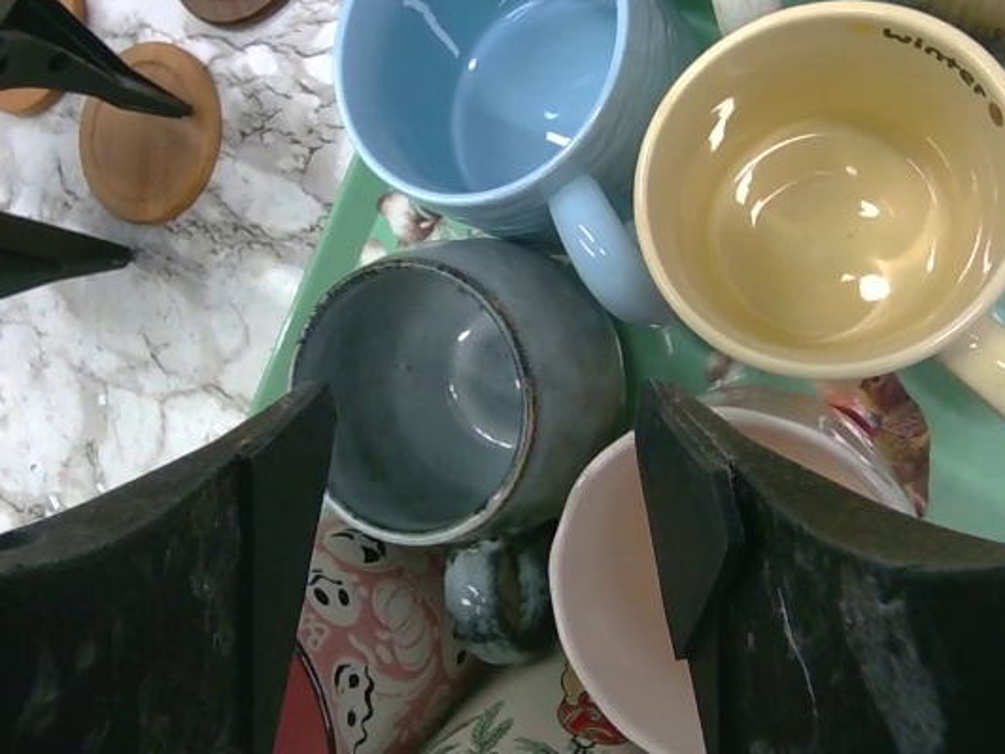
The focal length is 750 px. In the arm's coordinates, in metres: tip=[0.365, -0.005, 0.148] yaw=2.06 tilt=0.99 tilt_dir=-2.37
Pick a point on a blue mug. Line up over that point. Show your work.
Blue mug: at (511, 53)
Where the gripper would land: (568, 381)
Gap right in the picture ≈ -0.043 m
Gap up in the picture ≈ 0.119 m
Picture right, in the arm's axes = (cos(yaw), sin(yaw)) = (cos(2.06), sin(2.06)) = (-0.470, 0.883)
Picture up, in the arm's axes = (-sin(yaw), cos(yaw)) = (-0.883, -0.470)
Move = gap right × picture right + gap up × picture up = -0.043 × (-0.470, 0.883) + 0.119 × (-0.883, -0.470) = (-0.085, -0.094) m
Goal = tip + move = (0.365, -0.005) + (-0.085, -0.094) = (0.280, -0.099) m
Distance to move = √((-0.085)² + (-0.094)²) = 0.127 m
Lined up before the move (within 0.02 m)? 0.127 ≥ 0.02, so no
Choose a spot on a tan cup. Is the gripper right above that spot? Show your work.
Tan cup: at (839, 176)
Where the gripper would land: (568, 381)
Gap right in the picture ≈ 0.070 m
Gap up in the picture ≈ 0.063 m
Picture right, in the arm's axes = (cos(yaw), sin(yaw)) = (cos(2.06), sin(2.06)) = (-0.470, 0.883)
Picture up, in the arm's axes = (-sin(yaw), cos(yaw)) = (-0.883, -0.470)
Move = gap right × picture right + gap up × picture up = 0.070 × (-0.470, 0.883) + 0.063 × (-0.883, -0.470) = (-0.089, 0.032) m
Goal = tip + move = (0.365, -0.005) + (-0.089, 0.032) = (0.276, 0.027) m
Distance to move = √((-0.089)² + 0.032²) = 0.095 m
Lined up (within 0.02 m)? 0.095 ≥ 0.02, so no
